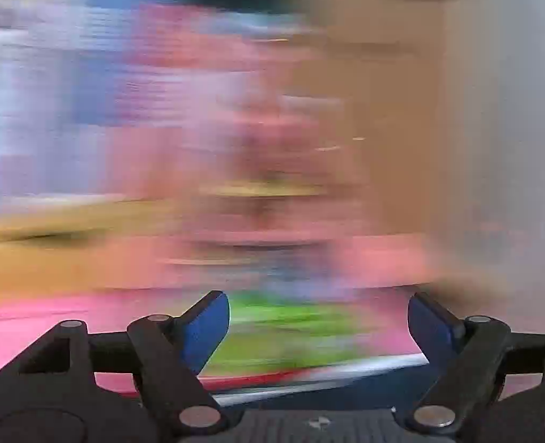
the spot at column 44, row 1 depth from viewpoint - 28.4 cm.
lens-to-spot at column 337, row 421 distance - 5.7 cm.
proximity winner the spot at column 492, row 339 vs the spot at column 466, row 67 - The spot at column 492, row 339.
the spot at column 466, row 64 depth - 26.7 cm.
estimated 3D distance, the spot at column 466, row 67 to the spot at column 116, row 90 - 32.2 cm.
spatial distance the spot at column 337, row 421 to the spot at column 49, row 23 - 38.8 cm.
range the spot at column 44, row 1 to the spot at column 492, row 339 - 40.3 cm.
